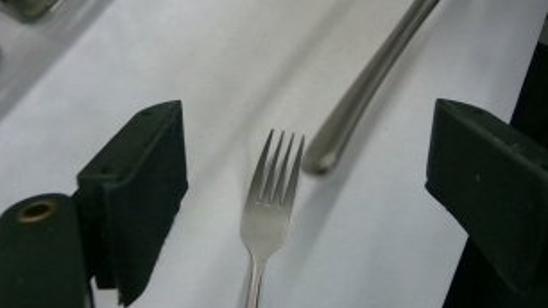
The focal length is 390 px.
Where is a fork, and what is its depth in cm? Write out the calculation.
Position in the image: (271, 197)
Edges: (243, 217), (286, 226)
Apparent size = sqrt((286 - 243)^2 + (226 - 217)^2) = 44 px
Actual size: about 2.3 cm
Distance from the camera = focal length * actual size / apparent size = 390 * 2.3 / 44 = 20.4 cm
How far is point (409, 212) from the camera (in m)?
0.212
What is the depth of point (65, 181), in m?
0.189
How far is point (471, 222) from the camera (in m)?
0.084
